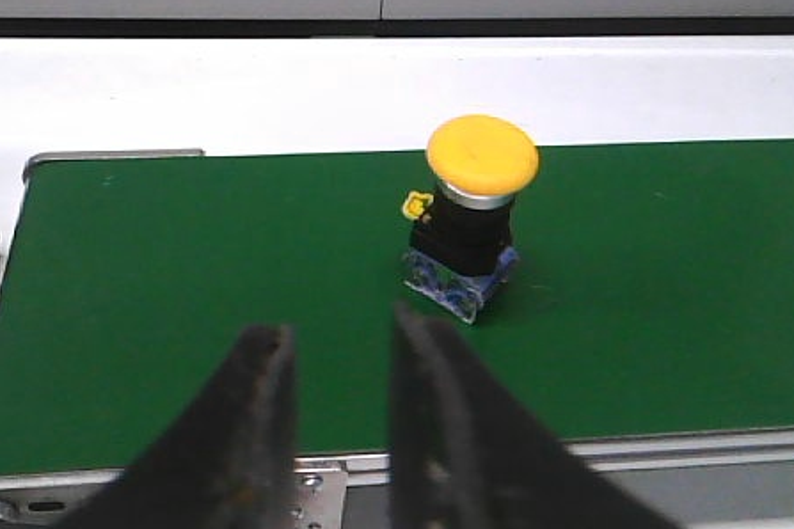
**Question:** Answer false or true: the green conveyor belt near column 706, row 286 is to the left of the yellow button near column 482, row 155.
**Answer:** false

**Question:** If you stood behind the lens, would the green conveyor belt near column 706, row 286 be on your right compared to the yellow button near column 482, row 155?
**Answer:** yes

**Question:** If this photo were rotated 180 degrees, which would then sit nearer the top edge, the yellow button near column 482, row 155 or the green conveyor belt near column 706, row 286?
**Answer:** the green conveyor belt

